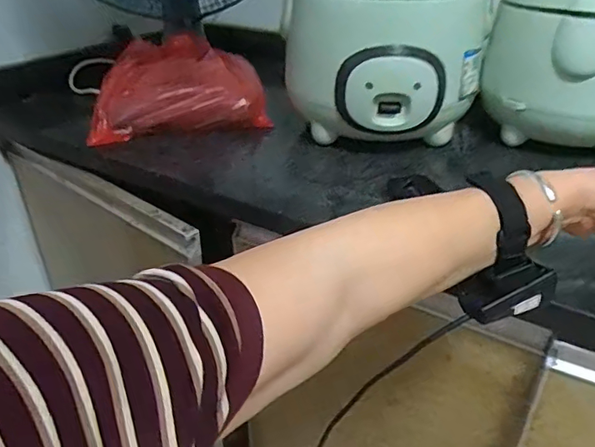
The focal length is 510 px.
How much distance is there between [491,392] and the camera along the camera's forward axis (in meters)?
0.575

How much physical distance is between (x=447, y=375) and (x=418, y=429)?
119 mm

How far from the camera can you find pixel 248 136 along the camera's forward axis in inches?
30.84

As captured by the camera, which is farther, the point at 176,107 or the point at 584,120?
the point at 176,107

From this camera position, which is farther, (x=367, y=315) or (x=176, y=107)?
(x=176, y=107)

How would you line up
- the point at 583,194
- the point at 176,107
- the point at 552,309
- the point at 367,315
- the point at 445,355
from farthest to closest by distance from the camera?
the point at 176,107 > the point at 445,355 > the point at 552,309 > the point at 583,194 > the point at 367,315

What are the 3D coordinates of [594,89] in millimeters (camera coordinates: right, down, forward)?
(358, -161, 619)

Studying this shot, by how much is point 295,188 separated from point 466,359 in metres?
0.289

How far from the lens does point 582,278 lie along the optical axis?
0.463m

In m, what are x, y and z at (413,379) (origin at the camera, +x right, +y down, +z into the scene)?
(0.143, 0.191, 0.632)

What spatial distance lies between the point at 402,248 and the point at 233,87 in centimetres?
60.0

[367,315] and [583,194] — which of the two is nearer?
[367,315]

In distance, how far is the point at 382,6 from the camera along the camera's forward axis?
57.4cm

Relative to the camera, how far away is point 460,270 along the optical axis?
37.6 cm

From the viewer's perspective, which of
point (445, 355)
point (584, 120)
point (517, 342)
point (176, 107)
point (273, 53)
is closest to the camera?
point (517, 342)

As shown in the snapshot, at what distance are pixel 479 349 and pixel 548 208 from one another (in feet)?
0.742

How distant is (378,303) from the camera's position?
0.334m

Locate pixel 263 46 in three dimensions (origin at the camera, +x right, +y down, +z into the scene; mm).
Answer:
(-77, -407, 1179)

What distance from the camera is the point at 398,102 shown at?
0.644 m

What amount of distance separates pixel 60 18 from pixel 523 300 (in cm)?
87.1

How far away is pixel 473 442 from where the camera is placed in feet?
2.030

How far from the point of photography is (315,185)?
682 millimetres

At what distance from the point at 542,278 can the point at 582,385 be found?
0.555 feet
